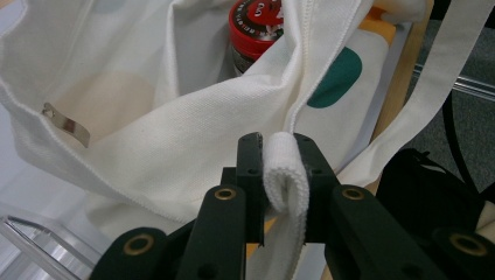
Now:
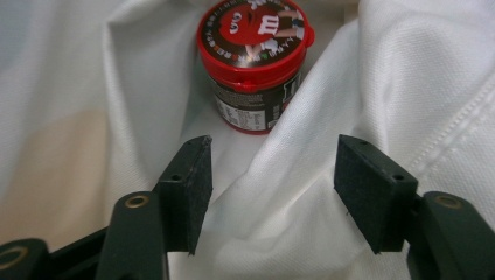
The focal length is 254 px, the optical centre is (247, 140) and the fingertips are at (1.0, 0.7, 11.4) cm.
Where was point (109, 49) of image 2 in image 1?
[171, 20]
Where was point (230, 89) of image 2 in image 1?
[250, 59]
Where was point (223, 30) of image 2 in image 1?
[249, 14]
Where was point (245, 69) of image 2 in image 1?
[264, 41]
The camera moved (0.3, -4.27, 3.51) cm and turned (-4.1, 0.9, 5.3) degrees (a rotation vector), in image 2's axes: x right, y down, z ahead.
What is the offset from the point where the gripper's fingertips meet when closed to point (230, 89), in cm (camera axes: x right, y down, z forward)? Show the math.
Match in image 1: (250, 59)
Lens distortion: small
Corrected for the turn = (250, 59) rotated by (4.1, -0.9, -5.3) degrees = (237, 39)
Shift in y = 39 - 89 = -50 px
Pixels from centre = 39 - 140 = -101 px
Depth = (focal length · move down - pixels from centre · move ahead) / shift = (254 · (-4.27) - (-101) · 3.51) / (-50) = (-1084.58 - (-354.51)) / (-50) = -730.07 / (-50) = 14.6 cm
Right of the camera = (x - centre x) · depth / focal length = (230 - 247) · 14.6 / 254 = -1.0 cm
Down from the camera = (y - centre y) · depth / focal length = (89 - 140) · 14.6 / 254 = -2.9 cm
Offset = (right, down, depth) - fingertips = (-1.0, -2.9, 14.6) - (1.0, 0.7, 11.4) = (-2.0, -3.6, 3.2) cm
Between the fingers? no
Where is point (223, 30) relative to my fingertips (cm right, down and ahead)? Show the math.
Match in image 1: (249, 14)
Lens distortion: small
Corrected for the turn = (249, 14) rotated by (4.1, -0.9, -5.3) degrees = (232, -9)
Shift in y = -9 - 30 = -39 px
Pixels from centre = -9 - 140 = -149 px
Depth = (focal length · move down - pixels from centre · move ahead) / shift = (254 · (-4.27) - (-149) · 3.51) / (-39) = (-1084.58 - (-522.99)) / (-39) = -561.59 / (-39) = 14.4 cm
Right of the camera = (x - centre x) · depth / focal length = (223 - 247) · 14.4 / 254 = -1.4 cm
Down from the camera = (y - centre y) · depth / focal length = (30 - 140) · 14.4 / 254 = -6.2 cm
Offset = (right, down, depth) - fingertips = (-1.4, -6.2, 14.4) - (1.0, 0.7, 11.4) = (-2.4, -6.9, 3.0) cm
Between the fingers? no
